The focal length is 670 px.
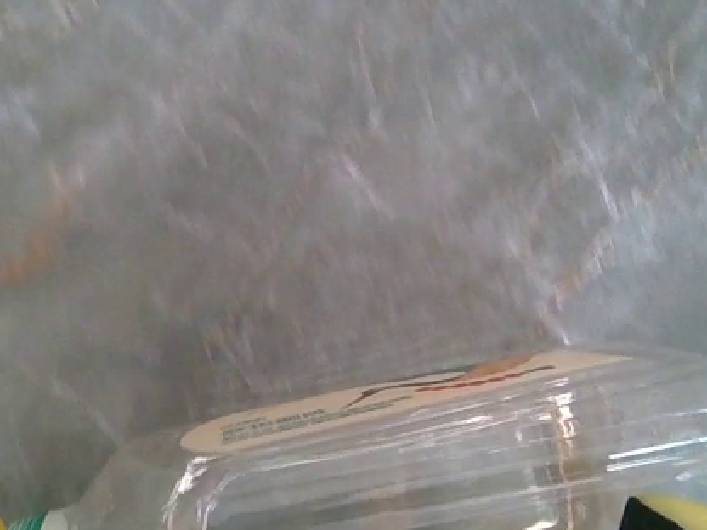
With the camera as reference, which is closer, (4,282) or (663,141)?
(4,282)

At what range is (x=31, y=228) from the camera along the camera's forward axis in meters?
0.140

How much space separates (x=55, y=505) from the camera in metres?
0.134

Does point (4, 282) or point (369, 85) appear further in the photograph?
point (369, 85)

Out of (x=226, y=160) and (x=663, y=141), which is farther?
(x=663, y=141)

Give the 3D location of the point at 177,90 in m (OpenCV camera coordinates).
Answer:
(-0.040, -0.040, 0.150)

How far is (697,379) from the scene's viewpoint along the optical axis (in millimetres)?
167

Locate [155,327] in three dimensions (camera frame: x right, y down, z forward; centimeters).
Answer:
(-4.3, 1.4, 14.3)

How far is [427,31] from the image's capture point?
0.539 feet

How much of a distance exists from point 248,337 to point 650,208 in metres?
0.103

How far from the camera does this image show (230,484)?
13.9 cm

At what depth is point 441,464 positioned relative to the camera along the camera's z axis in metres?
0.147

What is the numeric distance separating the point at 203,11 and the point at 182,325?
73 mm

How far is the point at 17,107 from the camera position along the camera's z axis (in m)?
0.143

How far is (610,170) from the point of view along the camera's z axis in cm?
17.0

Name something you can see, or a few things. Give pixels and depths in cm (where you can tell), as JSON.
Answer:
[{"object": "clear plastic bottle", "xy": [447, 513]}, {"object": "tabletop", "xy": [279, 131], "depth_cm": 15.4}]

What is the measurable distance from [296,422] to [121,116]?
0.258ft
